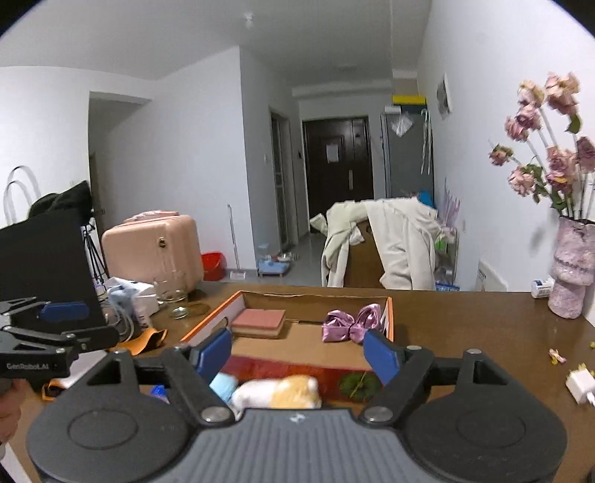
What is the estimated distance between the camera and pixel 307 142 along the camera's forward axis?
4560 mm

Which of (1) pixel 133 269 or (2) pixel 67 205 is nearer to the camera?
(2) pixel 67 205

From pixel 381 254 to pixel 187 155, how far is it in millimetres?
2711

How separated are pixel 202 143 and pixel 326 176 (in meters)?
2.48

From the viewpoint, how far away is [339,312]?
0.52 m

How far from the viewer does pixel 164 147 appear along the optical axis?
291.6 cm

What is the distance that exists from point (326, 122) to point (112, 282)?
182.92 inches

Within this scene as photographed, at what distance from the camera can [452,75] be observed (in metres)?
1.38

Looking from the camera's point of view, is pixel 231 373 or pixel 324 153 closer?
pixel 231 373

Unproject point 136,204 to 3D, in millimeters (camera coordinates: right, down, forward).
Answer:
(-2255, -888, 3297)

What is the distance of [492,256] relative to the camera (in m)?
1.15

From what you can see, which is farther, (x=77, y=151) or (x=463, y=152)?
(x=77, y=151)

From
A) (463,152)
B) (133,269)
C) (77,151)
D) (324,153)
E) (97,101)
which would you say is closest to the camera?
(133,269)

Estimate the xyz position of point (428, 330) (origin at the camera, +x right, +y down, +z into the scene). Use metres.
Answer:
(0.265, 0.125, 0.512)

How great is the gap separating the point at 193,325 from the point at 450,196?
2204 millimetres

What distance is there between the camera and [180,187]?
3027 mm

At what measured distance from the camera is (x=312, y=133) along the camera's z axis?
448.7cm

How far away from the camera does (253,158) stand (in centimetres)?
291.0

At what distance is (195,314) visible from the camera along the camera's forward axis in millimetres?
664

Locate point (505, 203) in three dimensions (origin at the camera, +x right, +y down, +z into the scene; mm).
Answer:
(938, -296, 973)

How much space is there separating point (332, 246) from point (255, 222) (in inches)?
78.00

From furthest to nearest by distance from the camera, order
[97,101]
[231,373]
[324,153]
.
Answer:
[324,153], [97,101], [231,373]

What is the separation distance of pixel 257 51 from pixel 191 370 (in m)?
3.58
